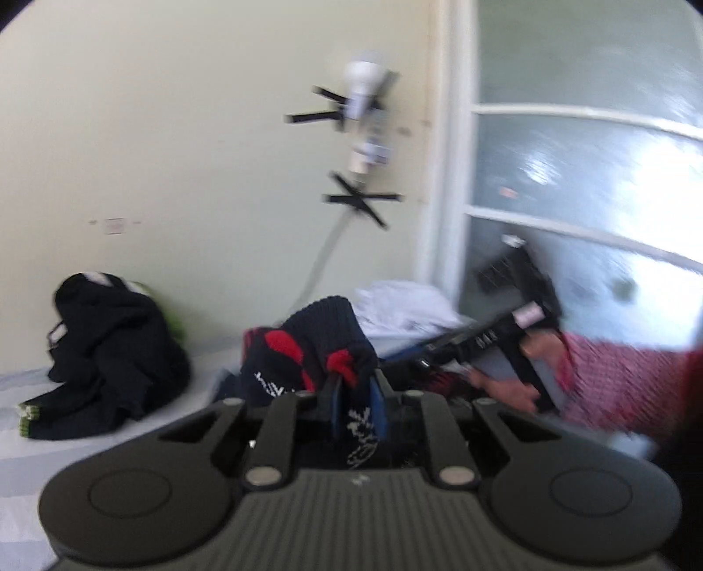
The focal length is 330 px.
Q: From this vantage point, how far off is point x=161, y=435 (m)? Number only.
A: 0.068
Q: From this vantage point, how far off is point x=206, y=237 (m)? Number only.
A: 0.513
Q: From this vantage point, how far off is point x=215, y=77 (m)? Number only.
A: 0.429
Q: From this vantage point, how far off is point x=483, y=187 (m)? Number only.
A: 0.753
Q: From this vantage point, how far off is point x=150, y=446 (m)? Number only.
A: 0.062
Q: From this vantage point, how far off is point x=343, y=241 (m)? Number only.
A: 0.709
